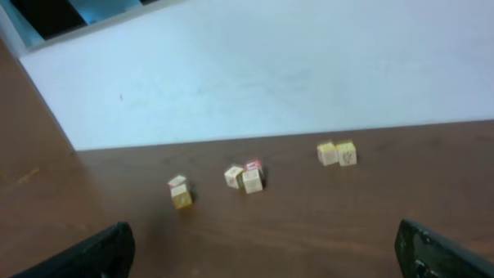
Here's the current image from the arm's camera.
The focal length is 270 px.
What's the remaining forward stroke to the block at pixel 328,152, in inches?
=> 14.8 inches.
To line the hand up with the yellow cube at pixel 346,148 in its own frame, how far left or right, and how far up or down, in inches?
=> 6.2 inches right, then 5.3 inches down.
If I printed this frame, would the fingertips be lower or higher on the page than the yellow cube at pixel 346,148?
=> Lower.
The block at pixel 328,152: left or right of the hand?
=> Right.
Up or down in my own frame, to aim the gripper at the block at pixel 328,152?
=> Down.
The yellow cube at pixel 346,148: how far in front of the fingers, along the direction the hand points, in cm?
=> 37.1 centimeters.
